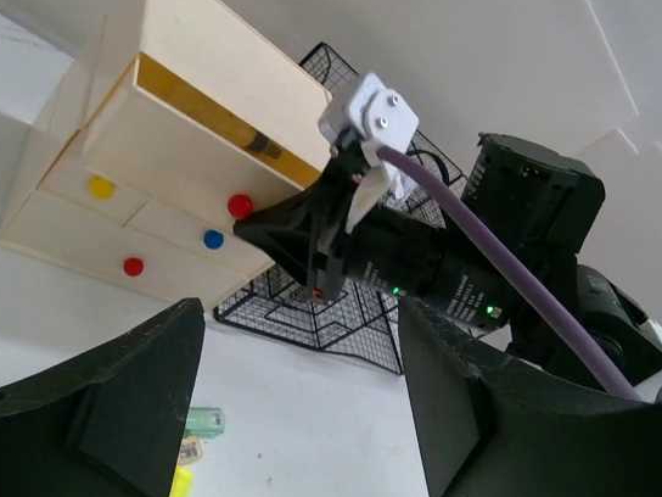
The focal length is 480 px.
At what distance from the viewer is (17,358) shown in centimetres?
37.3

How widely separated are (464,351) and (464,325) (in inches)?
8.39

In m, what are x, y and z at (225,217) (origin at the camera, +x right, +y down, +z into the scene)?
(-0.084, -0.025, 0.378)

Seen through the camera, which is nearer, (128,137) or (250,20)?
(128,137)

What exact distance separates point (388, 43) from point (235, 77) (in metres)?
0.409

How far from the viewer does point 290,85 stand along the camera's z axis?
465 mm

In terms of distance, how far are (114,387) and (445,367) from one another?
6.4cm

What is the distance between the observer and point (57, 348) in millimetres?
401

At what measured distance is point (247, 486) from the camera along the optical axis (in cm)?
47.4

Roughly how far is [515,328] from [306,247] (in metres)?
0.148

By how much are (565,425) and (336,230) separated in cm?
23.2

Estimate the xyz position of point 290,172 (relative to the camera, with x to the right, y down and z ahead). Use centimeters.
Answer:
(-3.5, -6.4, 40.2)

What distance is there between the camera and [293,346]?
649 millimetres

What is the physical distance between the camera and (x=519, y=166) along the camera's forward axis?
0.263 metres

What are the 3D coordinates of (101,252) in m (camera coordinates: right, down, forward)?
(-0.217, 0.004, 0.442)

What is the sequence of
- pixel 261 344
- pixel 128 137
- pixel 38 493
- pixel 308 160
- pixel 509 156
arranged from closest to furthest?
pixel 38 493 < pixel 509 156 < pixel 128 137 < pixel 308 160 < pixel 261 344

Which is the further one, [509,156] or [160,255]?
[160,255]

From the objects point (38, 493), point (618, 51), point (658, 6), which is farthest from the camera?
point (618, 51)

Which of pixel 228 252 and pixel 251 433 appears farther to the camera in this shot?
pixel 251 433

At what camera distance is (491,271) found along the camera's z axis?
0.942 feet

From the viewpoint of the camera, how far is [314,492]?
537mm

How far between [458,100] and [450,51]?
0.099m

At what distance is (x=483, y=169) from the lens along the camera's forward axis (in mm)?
271
